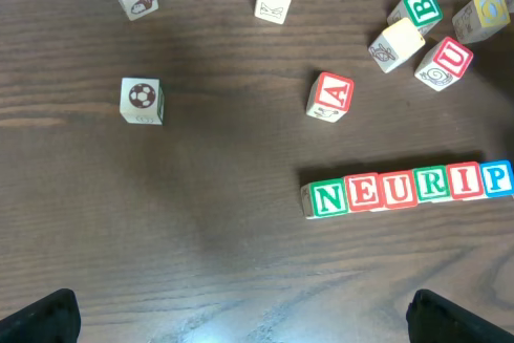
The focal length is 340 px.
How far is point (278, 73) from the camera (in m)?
0.317
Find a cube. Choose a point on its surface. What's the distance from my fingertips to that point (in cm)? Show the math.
Where the fingertips would meet: at (238, 309), depth ~ 9.5 cm
Cube: at (400, 41), depth ~ 29.5 cm
Ahead = object depth - fingertip depth = 29.5 - 9.5 = 20.0 cm
Right of the fingertips ~ 13.9 cm
Down from the fingertips ~ -16.2 cm
Total distance = sqrt(ahead**2 + right**2 + down**2) = sqrt(20.0**2 + 13.9**2 + (-16.2)**2) = 29.3 cm
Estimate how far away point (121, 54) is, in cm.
30.8
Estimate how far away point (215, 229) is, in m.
0.296
